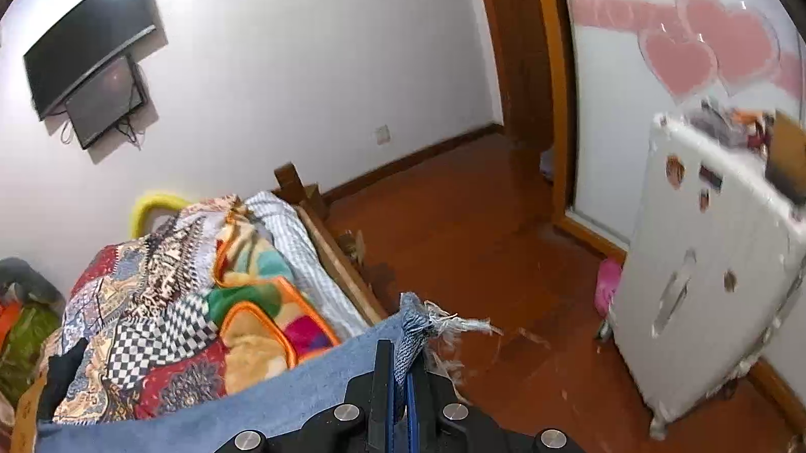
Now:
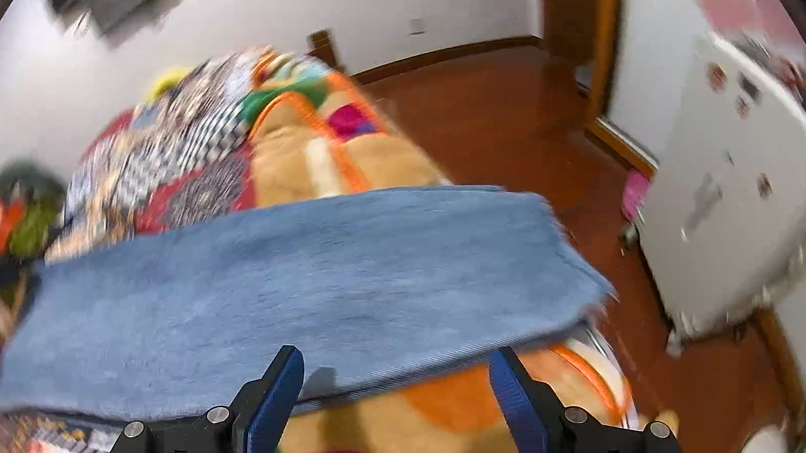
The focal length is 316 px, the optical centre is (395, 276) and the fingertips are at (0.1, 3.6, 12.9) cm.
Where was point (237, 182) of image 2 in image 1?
[215, 390]
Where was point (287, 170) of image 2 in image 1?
[253, 380]
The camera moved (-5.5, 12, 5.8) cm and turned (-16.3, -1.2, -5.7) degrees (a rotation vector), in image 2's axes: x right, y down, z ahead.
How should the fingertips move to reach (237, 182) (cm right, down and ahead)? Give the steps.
In image 1: (215, 390)
Lens distortion: too large to triangulate
Estimated depth ≈ 27.7 cm
Right of the camera ≈ -15.7 cm
Down from the camera ≈ -9.3 cm
From the fingertips = (right, down, depth) − fingertips = (-15.7, -9.3, 27.7) − (0.1, 3.6, 12.9) = (-15.8, -12.9, 14.8) cm
Is that point where the fingertips would close? no
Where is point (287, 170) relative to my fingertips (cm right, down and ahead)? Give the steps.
In image 1: (253, 380)
Lens distortion: too large to triangulate
Estimated depth ≈ 25.8 cm
Right of the camera ≈ -9.6 cm
Down from the camera ≈ -9.4 cm
From the fingertips = (right, down, depth) − fingertips = (-9.6, -9.4, 25.8) − (0.1, 3.6, 12.9) = (-9.7, -13.0, 12.9) cm
Is that point where the fingertips would close? no
